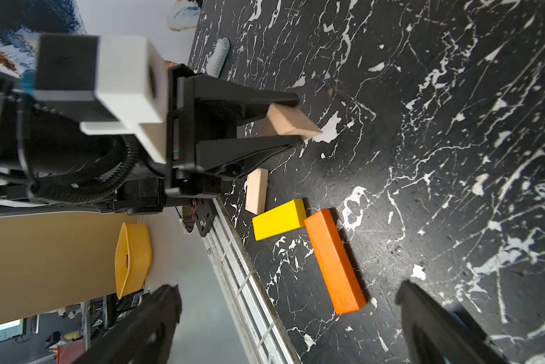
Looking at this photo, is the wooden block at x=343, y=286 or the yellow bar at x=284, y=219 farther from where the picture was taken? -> The yellow bar is the farther one.
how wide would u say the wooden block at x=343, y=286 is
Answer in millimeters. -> I'd put it at 31 millimeters.
